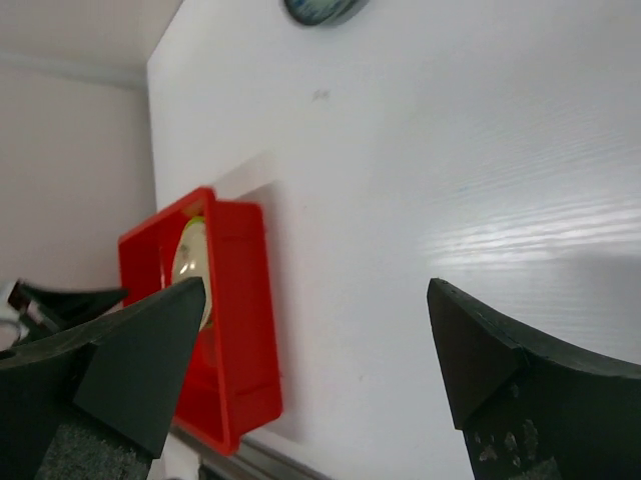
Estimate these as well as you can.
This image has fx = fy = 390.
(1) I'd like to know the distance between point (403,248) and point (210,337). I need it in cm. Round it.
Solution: Close to 40 cm.
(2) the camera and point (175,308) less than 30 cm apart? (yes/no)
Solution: Yes.
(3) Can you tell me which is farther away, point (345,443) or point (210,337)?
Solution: Point (210,337) is more distant.
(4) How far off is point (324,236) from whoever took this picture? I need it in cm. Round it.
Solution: 39 cm or so.
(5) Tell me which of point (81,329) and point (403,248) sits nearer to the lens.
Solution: The nearer one is point (81,329).
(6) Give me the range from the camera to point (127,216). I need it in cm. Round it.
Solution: Roughly 82 cm from the viewpoint.
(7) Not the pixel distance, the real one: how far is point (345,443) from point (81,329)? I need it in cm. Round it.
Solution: I'd say 34 cm.
